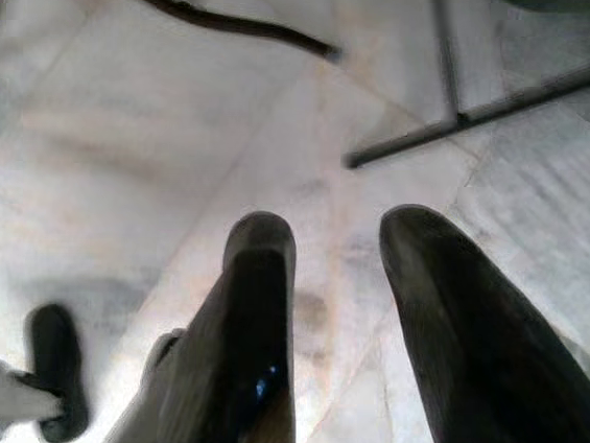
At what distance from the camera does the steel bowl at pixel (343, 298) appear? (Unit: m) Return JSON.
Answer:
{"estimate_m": null}
Find the distance between point (347, 395) and the camera. (Unit: m) Return JSON.
Answer:
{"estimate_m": 0.638}
So how far away from us is point (52, 220) in this picture? (Unit: m) Return JSON.
Answer:
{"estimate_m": 0.628}
Where in the image do you see the floor, and how far from the camera (in m)? Return JSON.
Answer:
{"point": [113, 126], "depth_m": 0.639}
